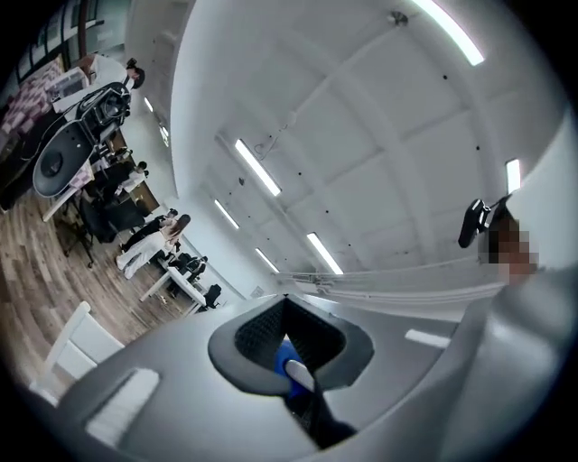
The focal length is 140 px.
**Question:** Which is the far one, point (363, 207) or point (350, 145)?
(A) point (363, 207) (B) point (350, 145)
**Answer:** (A) point (363, 207)

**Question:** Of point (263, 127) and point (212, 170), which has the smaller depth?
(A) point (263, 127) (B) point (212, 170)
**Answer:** (A) point (263, 127)

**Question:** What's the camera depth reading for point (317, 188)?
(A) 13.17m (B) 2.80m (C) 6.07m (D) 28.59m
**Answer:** (B) 2.80m

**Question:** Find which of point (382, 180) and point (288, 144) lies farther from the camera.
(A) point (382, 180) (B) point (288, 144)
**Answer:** (B) point (288, 144)

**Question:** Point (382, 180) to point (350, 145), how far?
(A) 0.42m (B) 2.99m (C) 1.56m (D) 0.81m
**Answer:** (D) 0.81m

